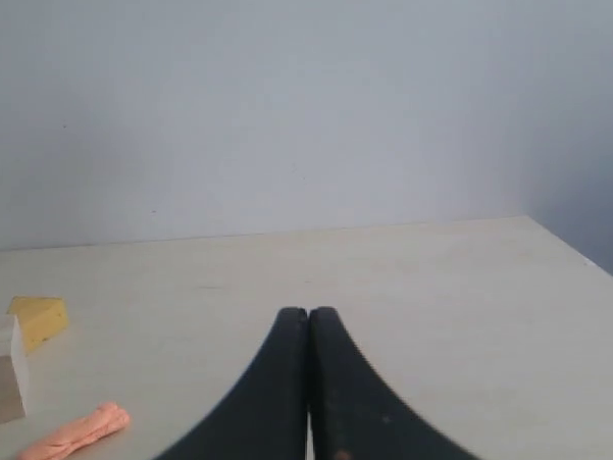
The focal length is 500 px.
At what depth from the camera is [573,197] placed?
2.413ft

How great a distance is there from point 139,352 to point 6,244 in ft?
1.092

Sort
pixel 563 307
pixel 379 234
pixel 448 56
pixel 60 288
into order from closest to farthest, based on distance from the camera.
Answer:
pixel 563 307, pixel 60 288, pixel 448 56, pixel 379 234

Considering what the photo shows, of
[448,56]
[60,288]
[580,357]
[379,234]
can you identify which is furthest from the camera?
[379,234]

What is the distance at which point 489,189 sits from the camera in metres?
0.715

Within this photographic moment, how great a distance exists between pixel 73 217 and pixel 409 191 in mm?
455

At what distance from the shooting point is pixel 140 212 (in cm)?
67.5

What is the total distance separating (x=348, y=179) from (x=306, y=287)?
18.7 cm

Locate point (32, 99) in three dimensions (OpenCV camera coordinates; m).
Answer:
(-0.331, -0.158, 0.602)

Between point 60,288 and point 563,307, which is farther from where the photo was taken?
point 60,288

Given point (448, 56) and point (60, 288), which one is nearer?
point (60, 288)

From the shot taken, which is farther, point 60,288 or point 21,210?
point 21,210

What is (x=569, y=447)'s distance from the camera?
0.366 metres

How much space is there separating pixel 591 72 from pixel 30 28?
0.699 meters

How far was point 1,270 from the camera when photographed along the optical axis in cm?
61.9

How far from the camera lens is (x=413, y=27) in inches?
24.13

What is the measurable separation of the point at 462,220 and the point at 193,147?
39.2 cm

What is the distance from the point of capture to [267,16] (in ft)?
1.935

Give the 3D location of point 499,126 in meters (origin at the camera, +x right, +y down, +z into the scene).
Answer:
(0.261, -0.140, 0.680)

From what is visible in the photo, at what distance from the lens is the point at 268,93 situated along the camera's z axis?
628mm

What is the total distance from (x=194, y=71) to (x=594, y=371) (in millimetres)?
521

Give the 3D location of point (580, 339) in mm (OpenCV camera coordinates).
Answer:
(254, 101, 478)

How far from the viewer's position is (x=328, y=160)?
2.206 ft
